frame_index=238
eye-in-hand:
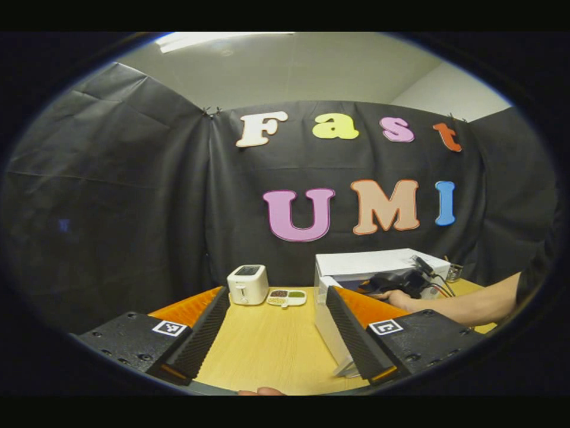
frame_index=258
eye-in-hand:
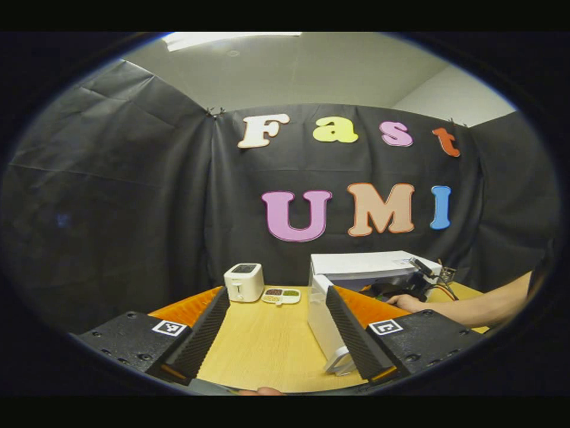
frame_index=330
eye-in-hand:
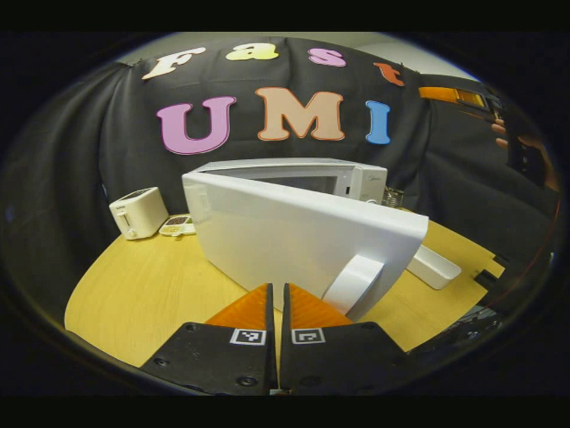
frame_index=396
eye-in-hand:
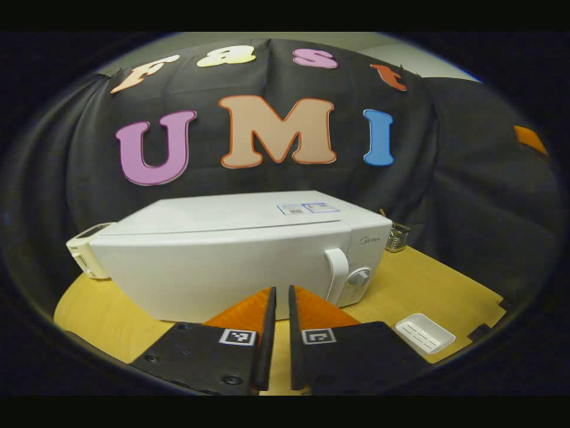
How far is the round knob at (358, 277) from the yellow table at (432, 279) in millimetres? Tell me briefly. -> That's roughly 346 mm.
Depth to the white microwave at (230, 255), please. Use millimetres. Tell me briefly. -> Its depth is about 195 mm.
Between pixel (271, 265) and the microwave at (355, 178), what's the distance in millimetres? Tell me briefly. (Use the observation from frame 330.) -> roughly 286 mm
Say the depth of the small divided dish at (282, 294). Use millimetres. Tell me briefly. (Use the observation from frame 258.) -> It's 790 mm away.
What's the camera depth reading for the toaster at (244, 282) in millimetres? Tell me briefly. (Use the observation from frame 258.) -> About 659 mm from the camera.
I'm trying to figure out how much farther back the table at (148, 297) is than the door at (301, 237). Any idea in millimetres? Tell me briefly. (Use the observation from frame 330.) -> by 105 mm
